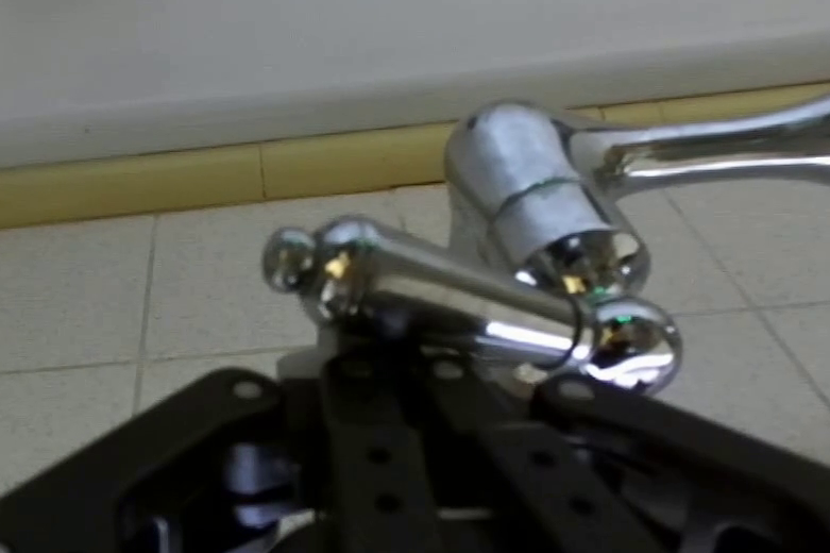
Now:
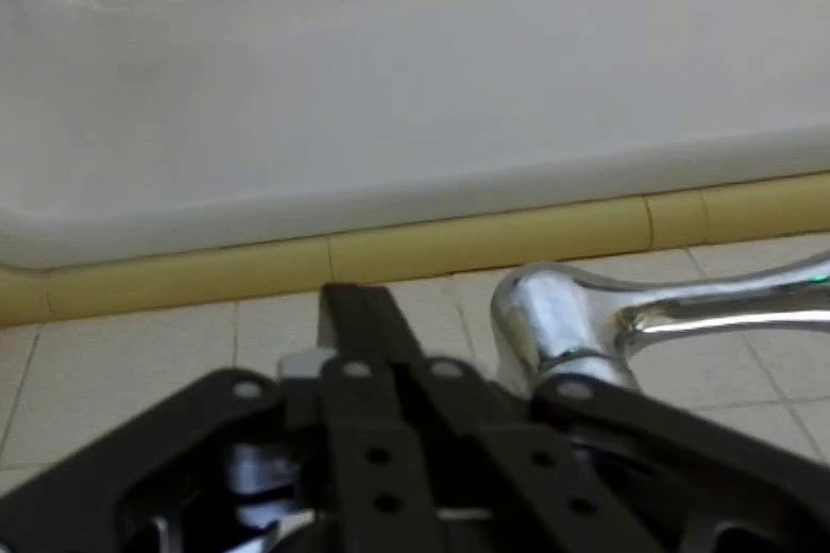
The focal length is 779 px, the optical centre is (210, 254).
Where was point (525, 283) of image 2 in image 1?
[484, 121]
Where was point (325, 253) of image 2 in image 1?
[256, 163]
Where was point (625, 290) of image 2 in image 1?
[611, 130]
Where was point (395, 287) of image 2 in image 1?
[332, 201]
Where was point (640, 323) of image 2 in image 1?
[627, 167]
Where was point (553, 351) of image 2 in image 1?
[519, 185]
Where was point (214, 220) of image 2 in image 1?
[134, 123]
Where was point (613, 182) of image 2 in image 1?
[569, 92]
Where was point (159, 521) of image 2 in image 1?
on the gripper
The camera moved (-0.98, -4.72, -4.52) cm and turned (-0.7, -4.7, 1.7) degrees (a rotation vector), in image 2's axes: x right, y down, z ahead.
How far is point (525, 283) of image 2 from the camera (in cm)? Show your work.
Same point in image 1: (484, 121)
Lens distortion: small
Corrected for the turn = (484, 121) rotated by (0.7, 4.7, -1.7) degrees = (554, 97)
Disparity in y = 97 − 283 = -186 px
Pixels from centre = 97 − 254 = -157 px
Depth = (focal length × move down − pixels from centre × move ahead) / disparity = (779 × (-4.72) − (-157) × (-4.52)) / (-186) = (-3676.88 − 709.64) / (-186) = -4386.52 / (-186) = 23.6 cm
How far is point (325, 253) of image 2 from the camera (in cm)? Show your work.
Same point in image 1: (256, 163)
Lens distortion: small
Corrected for the turn = (256, 163) rotated by (0.7, 4.7, -1.7) degrees = (318, 150)
Disparity in y = 150 − 253 = -103 px
Pixels from centre = 150 − 254 = -104 px
Depth = (focal length × move down − pixels from centre × move ahead) / disparity = (779 × (-4.72) − (-104) × (-4.52)) / (-103) = (-3676.88 − 470.08) / (-103) = -4146.96 / (-103) = 40.3 cm
